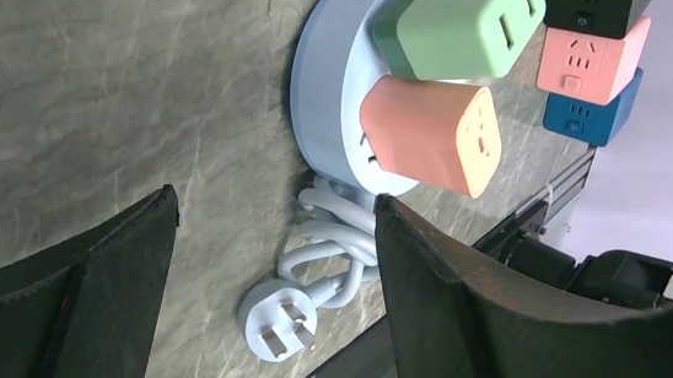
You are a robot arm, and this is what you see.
Are the jaws nearer the round blue socket located at 326,80 or the green plug located at 462,19?
The round blue socket is the nearer one.

